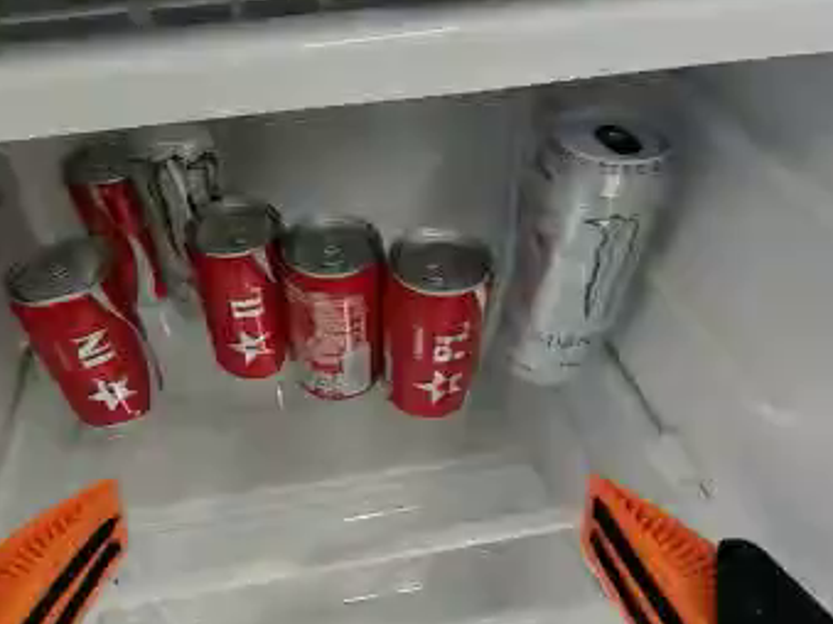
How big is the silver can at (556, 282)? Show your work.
True size: about 15.7 cm
Edges: (520, 377), (622, 116)
Apparent size = sqrt((622 - 520)^2 + (377 - 116)^2) = 280 px
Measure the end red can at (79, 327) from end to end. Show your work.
True size: about 10.6 cm
Edges: (49, 247), (115, 422)
Apparent size = sqrt((115 - 49)^2 + (422 - 247)^2) = 187 px
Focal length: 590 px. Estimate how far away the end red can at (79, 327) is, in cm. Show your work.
Depth = focal length * true size / apparent size = 590 * 10.6 / 187 = 33.4 cm
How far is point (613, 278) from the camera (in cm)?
31.0
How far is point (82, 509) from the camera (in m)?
0.160
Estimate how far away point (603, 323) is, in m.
0.336
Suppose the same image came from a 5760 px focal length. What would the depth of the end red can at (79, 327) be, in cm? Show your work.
Depth = focal length * true size / apparent size = 5760 * 10.6 / 187 = 326.5 cm
